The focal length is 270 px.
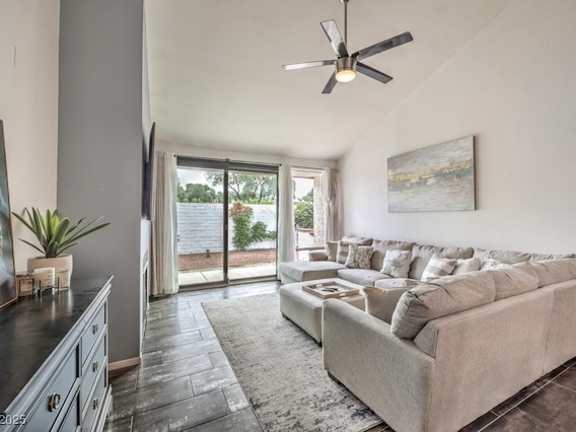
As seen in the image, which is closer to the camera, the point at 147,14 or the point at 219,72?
the point at 147,14

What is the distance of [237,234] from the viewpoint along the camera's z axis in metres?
5.12

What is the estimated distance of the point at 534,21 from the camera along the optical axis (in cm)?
274

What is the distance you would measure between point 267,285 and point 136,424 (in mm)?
3272

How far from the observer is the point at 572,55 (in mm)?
2505

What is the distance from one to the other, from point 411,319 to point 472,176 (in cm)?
274

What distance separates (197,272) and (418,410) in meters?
4.33

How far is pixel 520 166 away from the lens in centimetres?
288

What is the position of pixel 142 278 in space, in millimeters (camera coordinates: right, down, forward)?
(-1388, 596, 2597)

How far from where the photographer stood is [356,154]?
527 centimetres

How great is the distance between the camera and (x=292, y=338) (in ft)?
9.15

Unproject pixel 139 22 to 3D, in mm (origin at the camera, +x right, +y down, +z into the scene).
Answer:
(-1218, -1583, 2233)

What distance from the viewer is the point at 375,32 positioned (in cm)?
292

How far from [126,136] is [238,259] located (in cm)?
333

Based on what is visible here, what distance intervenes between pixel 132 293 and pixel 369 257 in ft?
10.7

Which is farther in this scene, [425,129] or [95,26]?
[425,129]

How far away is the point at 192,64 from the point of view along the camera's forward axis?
10.1 feet

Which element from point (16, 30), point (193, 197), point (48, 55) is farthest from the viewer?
point (193, 197)

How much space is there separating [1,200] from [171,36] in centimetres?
225

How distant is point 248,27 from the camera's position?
2.75 metres

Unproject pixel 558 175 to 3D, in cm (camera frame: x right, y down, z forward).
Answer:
(266, -39, 260)

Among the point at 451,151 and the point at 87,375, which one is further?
the point at 451,151

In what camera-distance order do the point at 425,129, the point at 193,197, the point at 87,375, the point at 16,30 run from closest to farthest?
1. the point at 87,375
2. the point at 16,30
3. the point at 425,129
4. the point at 193,197
